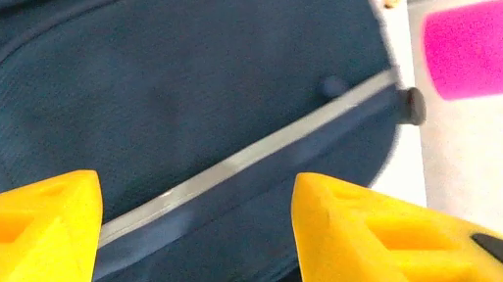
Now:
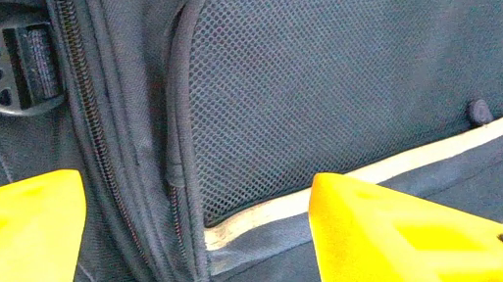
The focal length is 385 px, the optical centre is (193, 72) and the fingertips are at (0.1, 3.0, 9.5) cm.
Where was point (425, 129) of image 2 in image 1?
[270, 118]
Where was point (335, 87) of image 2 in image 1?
[159, 108]
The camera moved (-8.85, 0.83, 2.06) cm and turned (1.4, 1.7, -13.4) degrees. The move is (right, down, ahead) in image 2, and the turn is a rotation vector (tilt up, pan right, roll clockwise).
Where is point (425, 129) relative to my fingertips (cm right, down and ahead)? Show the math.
Match in image 1: (270, 118)
Lens distortion: small
With the camera's turn undone = (270, 118) rotated by (-1.4, -1.7, 13.4) degrees = (245, 143)
Parallax in x = 245 − 425 = -180 px
Pixels from centre = 245 − 193 = 52 px
Depth = (focal length × move right − pixels from centre × move ahead) ÷ parallax = (385 × (-8.85) − 52 × 2.06) ÷ (-180) = (-3407.25 − 107.12) ÷ (-180) = -3514.37 ÷ (-180) = 19.5 cm
Right of the camera = (x − centre x) × depth ÷ focal length = (425 − 193) × 19.5 ÷ 385 = 11.8 cm
Down from the camera = (y − centre y) × depth ÷ focal length = (129 − 72) × 19.5 ÷ 385 = 2.9 cm
Offset = (right, down, depth) − fingertips = (11.8, 2.9, 19.5) − (0.1, 3.0, 9.5) = (11.7, -0.1, 10.0) cm
Would the fingertips close on that exact spot? no
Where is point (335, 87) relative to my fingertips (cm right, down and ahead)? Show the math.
Match in image 1: (159, 108)
Lens distortion: small
With the camera's turn undone = (159, 108) rotated by (-1.4, -1.7, 13.4) degrees = (139, 107)
Parallax in x = 139 − 335 = -196 px
Pixels from centre = 139 − 193 = -54 px
Depth = (focal length × move right − pixels from centre × move ahead) ÷ parallax = (385 × (-8.85) − (-54) × 2.06) ÷ (-196) = (-3407.25 − (-111.24)) ÷ (-196) = -3296.01 ÷ (-196) = 16.8 cm
Right of the camera = (x − centre x) × depth ÷ focal length = (335 − 193) × 16.8 ÷ 385 = 6.2 cm
Down from the camera = (y − centre y) × depth ÷ focal length = (87 − 72) × 16.8 ÷ 385 = 0.7 cm
Offset = (right, down, depth) − fingertips = (6.2, 0.7, 16.8) − (0.1, 3.0, 9.5) = (6.1, -2.3, 7.3) cm
Would the fingertips close on that exact spot? no
